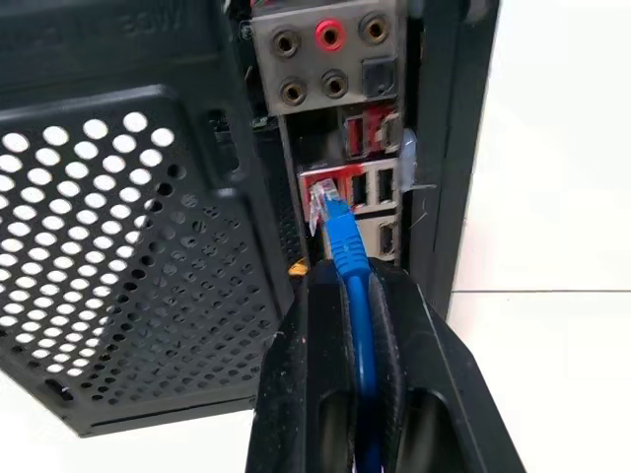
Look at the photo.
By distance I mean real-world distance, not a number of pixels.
How far is pixel x=239, y=80 to pixel x=87, y=153? Use a full sentence.
The 3D distance between pixel x=239, y=80 and pixel x=87, y=153 comes to 4.3 cm.

How much farther from the viewer is pixel x=199, y=38 than pixel x=346, y=359? Use a full sentence.
Depth-wise, pixel x=199, y=38 exceeds pixel x=346, y=359 by 2.7 cm.

From pixel x=199, y=38, how far is pixel x=346, y=359? Use a full sentence.
Measured in 3D, the distance from pixel x=199, y=38 to pixel x=346, y=359 is 7.5 cm.

